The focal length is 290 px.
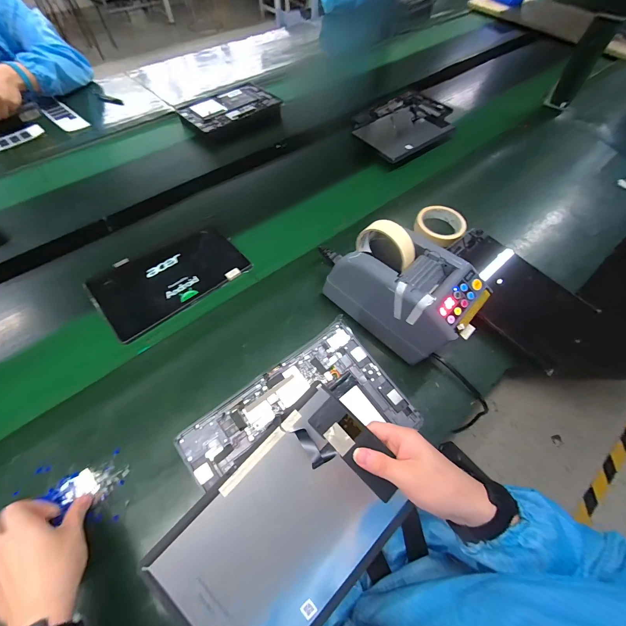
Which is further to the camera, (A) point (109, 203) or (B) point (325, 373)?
(A) point (109, 203)

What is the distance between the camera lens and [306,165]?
2.321 ft

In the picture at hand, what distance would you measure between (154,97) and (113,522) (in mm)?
1113

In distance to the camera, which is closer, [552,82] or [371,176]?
[371,176]

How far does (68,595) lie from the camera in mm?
271

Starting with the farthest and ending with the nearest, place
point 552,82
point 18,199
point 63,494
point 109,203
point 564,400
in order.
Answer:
point 564,400 > point 552,82 > point 109,203 > point 18,199 > point 63,494

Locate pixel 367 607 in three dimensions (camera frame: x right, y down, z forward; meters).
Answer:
(0.064, 0.343, 0.332)

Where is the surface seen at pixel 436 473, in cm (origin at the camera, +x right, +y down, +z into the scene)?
(12.2, 15.8, 28.5)

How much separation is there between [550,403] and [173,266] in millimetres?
1382

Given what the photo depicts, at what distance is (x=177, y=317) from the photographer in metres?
0.499

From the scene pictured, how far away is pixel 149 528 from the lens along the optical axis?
1.159ft

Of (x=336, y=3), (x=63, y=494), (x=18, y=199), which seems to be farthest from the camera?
(x=336, y=3)

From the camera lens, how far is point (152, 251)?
0.581 meters

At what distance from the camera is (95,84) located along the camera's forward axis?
1.011 m

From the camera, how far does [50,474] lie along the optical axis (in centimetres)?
37.7

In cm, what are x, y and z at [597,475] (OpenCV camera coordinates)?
(99.0, 56.4, 100.0)

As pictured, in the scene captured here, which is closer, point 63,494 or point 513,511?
point 513,511

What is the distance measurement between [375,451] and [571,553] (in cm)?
20.5

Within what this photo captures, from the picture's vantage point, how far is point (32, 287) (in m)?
0.538

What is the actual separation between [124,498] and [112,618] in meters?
0.118

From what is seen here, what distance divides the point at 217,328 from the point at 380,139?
764mm

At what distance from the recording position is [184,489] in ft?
1.235

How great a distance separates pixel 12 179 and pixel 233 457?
0.832m
